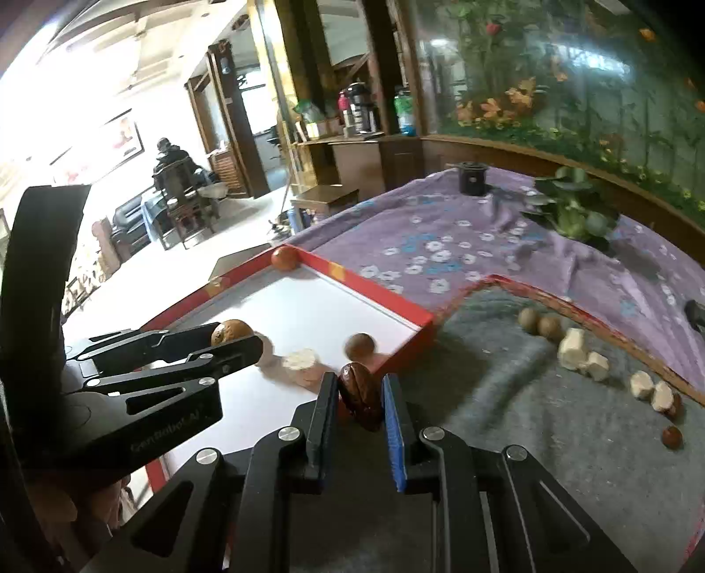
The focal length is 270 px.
Prompt: What depth would a depth sensor at the camera report for the green plant near x=573, y=211?
Response: 292 mm, roughly.

Prompt: Find the depth of the white slice near x=300, y=359.
Response: 212 mm or so.

Prompt: Estimate depth: the dark red date near x=361, y=396.
Response: Its depth is about 113 mm.

Prompt: What's the depth to the grey felt mat near x=507, y=422?
Response: It's 167 mm away.

Prompt: Relative to the camera, is the purple flowered cloth near x=441, y=229 nearer than the black cup near x=470, y=178?
Response: Yes

Prompt: Depth comparison between point x=354, y=242 and point x=295, y=354: which is farther?
Response: Point x=354, y=242.

Prompt: What is the depth value of point x=370, y=169?
Response: 1481 mm.

Prompt: Please verify whether the lens is less than 110 mm from point x=540, y=490.
Response: Yes

